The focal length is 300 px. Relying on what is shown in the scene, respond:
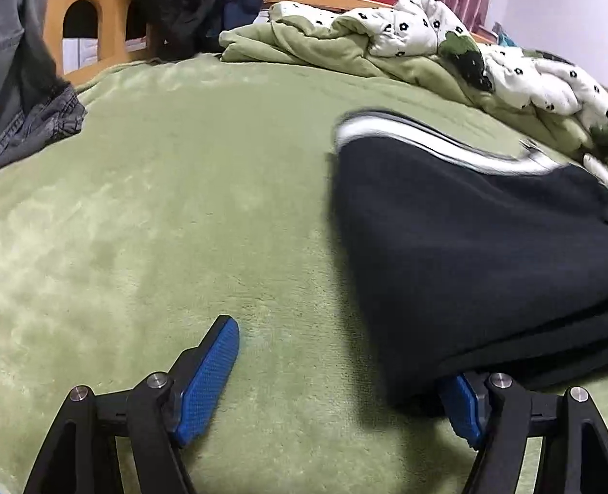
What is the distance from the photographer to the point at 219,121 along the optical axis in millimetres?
321

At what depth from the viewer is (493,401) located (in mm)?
63

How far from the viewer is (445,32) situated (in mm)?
624

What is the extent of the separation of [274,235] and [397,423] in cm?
12.2

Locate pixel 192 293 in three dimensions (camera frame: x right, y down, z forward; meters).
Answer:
(-0.055, 0.023, 0.139)

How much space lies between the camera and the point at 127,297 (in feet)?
0.428

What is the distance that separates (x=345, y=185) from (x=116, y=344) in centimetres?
15.8

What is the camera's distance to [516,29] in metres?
1.483

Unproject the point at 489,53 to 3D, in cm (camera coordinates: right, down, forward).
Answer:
(54.6, -58.9, 63.0)

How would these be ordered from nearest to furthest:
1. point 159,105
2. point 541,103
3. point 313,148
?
point 313,148 → point 159,105 → point 541,103

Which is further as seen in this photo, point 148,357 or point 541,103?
point 541,103

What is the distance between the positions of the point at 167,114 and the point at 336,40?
1.838 feet

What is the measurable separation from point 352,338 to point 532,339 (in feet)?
0.258

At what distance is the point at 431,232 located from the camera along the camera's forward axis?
0.452 feet

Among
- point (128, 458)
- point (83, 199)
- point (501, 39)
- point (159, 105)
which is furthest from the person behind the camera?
point (501, 39)

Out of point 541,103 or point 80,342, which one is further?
point 541,103

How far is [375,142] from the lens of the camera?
201 mm

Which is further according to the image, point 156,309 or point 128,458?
point 156,309

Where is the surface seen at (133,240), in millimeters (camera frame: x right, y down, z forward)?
(-104, -4, 161)

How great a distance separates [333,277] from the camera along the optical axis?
15.8cm

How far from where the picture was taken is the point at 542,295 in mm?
83

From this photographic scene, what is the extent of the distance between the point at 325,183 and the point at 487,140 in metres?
0.407

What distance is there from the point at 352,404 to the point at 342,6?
1154 mm
